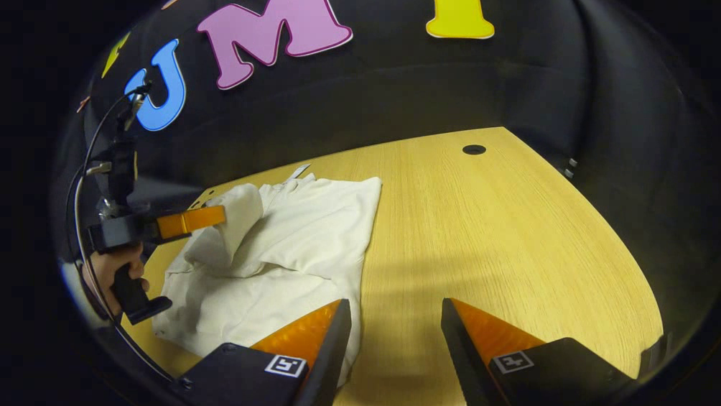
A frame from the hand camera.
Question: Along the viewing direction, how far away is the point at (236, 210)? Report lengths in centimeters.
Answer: 33.8

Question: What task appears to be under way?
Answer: Someone seems to be folding or arranging a white cloth item with hand-held grippers.

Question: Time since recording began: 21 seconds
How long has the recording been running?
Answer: The recording has been running for 21 seconds.

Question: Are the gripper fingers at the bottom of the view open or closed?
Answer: They are open, with a gap between them.

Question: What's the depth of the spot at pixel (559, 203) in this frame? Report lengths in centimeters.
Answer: 26.6

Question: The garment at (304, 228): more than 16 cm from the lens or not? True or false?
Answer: True

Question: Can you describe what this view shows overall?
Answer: A white piece of cloth lies on a light wooden table, and a hand-held gripper on the left is holding part of it. Two orange and black gripper fingers with printed markers show at the bottom edge. Behind the table is a black surface with large colourful letters on it.

